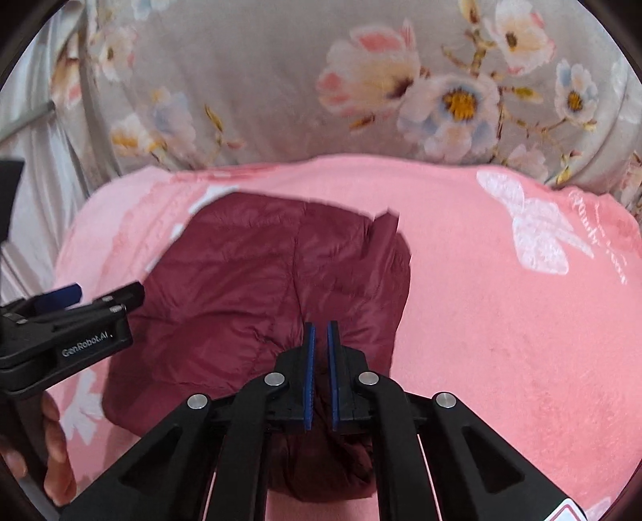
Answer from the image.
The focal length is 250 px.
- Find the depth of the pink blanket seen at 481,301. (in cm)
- 23.0 cm
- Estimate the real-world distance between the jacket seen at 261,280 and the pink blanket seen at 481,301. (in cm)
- 22.6 cm
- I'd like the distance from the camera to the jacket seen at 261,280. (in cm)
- 18.2 cm
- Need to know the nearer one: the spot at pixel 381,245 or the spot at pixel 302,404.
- The spot at pixel 302,404
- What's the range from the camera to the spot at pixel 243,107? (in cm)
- 37.5 cm
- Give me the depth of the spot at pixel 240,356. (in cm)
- 14.5 cm
